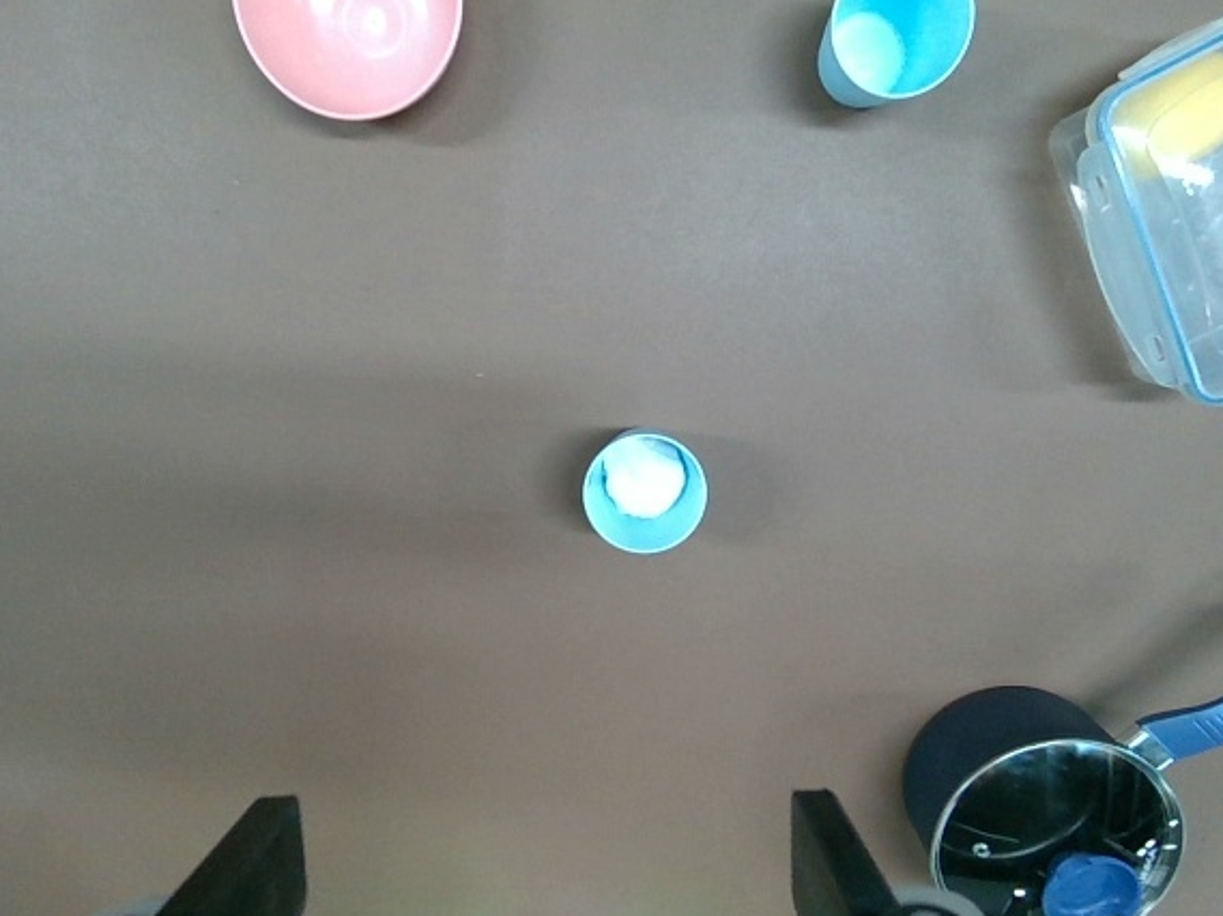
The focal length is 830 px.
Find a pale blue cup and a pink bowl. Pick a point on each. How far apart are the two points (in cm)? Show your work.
Pale blue cup: pixel (897, 35), depth ≈ 51.2 cm
Pink bowl: pixel (353, 50), depth ≈ 51.7 cm
Offset across the image ≈ 33.9 cm
Depth offset = 51.7 - 51.2 = 0.5 cm
Distance = √(offset across the image² + depth offset²) = √(33.9² + 0.5²) = 33.9 cm
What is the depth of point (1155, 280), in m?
0.475
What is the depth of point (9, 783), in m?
0.680
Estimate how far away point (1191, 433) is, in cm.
57.3
